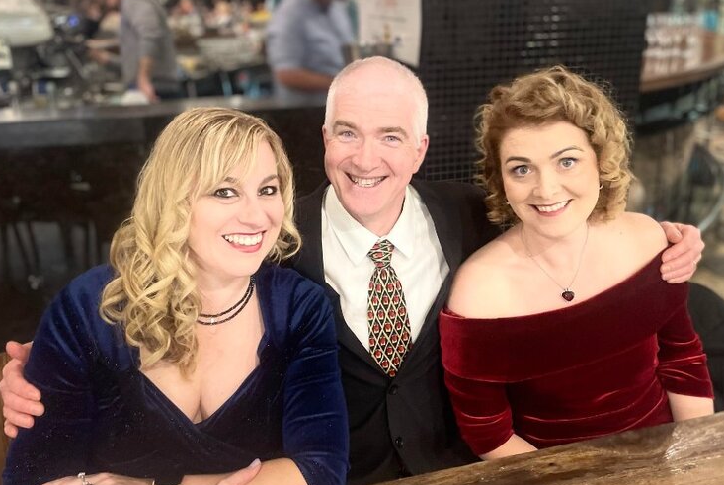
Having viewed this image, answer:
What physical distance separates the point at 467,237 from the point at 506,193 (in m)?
0.17

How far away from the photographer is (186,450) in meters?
1.17

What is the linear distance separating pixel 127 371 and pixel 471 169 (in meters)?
0.98

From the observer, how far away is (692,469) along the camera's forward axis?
4.25 feet

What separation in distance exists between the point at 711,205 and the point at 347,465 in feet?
14.8

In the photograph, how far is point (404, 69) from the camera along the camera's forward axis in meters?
1.31

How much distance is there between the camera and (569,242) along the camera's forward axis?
4.70 ft

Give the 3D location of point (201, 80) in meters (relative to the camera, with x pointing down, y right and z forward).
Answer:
(-1.60, -1.57, 6.49)

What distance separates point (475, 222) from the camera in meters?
1.52

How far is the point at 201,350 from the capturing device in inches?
45.9

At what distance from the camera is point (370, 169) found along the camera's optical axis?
127 cm

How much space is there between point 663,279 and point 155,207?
43.6 inches

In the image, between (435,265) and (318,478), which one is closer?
(318,478)

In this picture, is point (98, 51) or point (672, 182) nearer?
point (672, 182)

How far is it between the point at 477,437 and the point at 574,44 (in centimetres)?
164

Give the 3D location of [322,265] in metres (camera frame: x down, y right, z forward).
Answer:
(0.05, -0.08, 1.37)

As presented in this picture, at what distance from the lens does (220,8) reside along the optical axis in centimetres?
883

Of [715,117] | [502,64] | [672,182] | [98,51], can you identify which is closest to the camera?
[502,64]

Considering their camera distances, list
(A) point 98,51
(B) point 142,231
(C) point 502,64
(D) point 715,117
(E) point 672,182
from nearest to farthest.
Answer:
(B) point 142,231
(C) point 502,64
(E) point 672,182
(A) point 98,51
(D) point 715,117

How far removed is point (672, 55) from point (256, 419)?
452 centimetres

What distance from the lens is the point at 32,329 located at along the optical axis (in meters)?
2.15

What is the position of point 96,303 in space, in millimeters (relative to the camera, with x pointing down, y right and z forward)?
(102, -444, 1120)

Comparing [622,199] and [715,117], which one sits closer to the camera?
[622,199]
